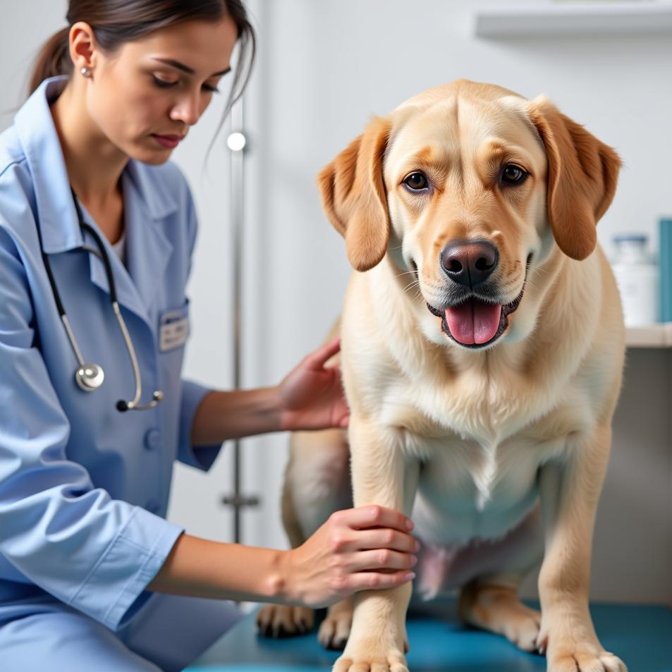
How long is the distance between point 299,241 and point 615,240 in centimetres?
74

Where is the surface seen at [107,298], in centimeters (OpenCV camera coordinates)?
(-34, -6, 128)

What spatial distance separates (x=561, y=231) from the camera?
3.13ft

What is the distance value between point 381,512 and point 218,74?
2.28ft

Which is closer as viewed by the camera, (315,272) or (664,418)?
(664,418)

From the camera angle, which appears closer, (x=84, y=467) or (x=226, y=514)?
(x=84, y=467)

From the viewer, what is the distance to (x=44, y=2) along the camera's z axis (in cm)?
208

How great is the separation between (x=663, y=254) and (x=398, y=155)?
888 millimetres

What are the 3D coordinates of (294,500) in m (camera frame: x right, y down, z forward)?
(-0.07, 0.26, 1.34)

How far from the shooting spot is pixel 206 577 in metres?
1.07

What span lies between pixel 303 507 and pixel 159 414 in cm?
27

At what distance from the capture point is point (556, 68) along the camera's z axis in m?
1.97

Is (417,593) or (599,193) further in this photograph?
(417,593)

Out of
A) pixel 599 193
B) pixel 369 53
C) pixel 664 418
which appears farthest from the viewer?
pixel 369 53

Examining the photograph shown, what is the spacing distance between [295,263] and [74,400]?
0.98m

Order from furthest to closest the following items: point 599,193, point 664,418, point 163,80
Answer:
point 664,418, point 163,80, point 599,193

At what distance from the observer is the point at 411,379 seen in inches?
40.7

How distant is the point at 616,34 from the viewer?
1.95m

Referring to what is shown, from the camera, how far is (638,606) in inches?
57.5

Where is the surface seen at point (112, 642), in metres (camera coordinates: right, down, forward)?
(-0.30, 0.42, 1.16)

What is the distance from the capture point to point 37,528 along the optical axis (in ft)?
3.40

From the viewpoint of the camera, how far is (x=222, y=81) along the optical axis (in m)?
2.09

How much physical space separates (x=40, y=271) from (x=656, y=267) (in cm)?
119
